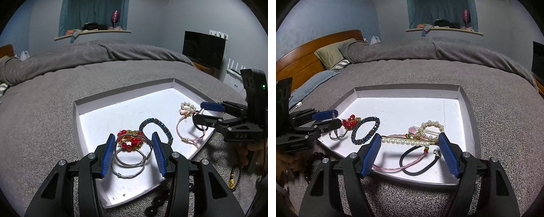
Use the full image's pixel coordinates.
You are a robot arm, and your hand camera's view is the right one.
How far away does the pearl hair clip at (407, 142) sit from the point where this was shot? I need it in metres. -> 0.119 metres.
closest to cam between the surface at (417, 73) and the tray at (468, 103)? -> The tray at (468, 103).
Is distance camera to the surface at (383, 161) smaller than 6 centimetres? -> No.
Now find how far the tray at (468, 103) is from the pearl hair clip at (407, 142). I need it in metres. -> 0.117 metres.
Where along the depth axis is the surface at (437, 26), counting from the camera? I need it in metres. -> 1.522 metres.
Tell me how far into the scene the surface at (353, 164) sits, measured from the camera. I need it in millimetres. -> 63 millimetres.
